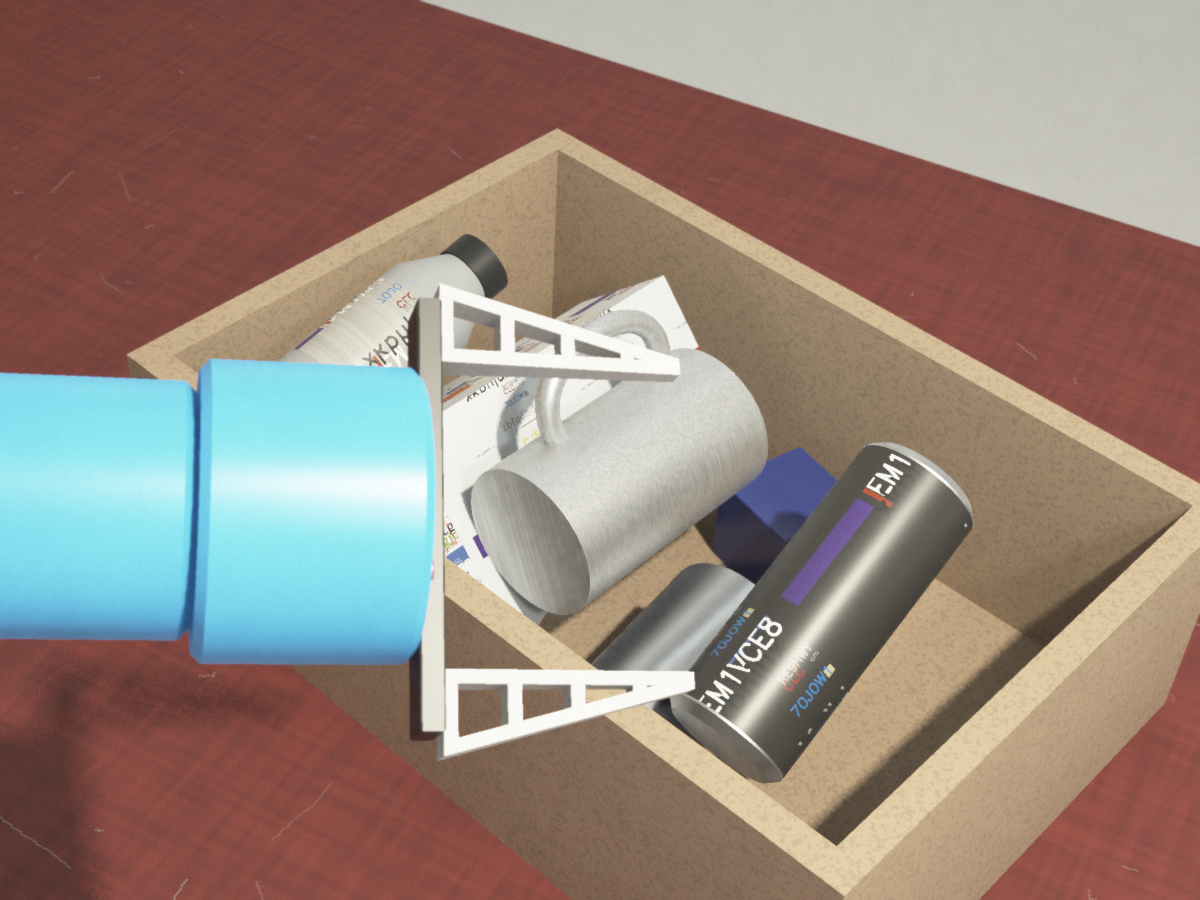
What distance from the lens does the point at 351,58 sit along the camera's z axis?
1200 millimetres

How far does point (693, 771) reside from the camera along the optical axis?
62.9 centimetres

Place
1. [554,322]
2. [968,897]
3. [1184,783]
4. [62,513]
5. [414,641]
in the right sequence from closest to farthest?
[62,513] → [414,641] → [554,322] → [968,897] → [1184,783]

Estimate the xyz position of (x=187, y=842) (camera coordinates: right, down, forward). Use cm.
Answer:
(-16.5, 15.7, 74.2)

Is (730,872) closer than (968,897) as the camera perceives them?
Yes

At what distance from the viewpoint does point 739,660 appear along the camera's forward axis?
0.688m

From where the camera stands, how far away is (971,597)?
85.7cm

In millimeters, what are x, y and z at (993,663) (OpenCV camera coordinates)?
(176, 95, 830)

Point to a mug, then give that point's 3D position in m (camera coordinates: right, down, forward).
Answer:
(617, 473), at (0.007, 0.009, 0.732)

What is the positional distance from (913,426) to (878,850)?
268 mm

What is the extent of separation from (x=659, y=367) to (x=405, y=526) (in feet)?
0.294

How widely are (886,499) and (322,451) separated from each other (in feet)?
1.133

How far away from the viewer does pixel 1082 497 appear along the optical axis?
780mm

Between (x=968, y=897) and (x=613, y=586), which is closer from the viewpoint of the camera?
(x=968, y=897)

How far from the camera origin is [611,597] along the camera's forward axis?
2.786 ft

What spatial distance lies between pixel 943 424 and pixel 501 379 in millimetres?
196

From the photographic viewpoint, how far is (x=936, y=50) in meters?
2.464

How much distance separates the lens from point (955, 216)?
1098 millimetres
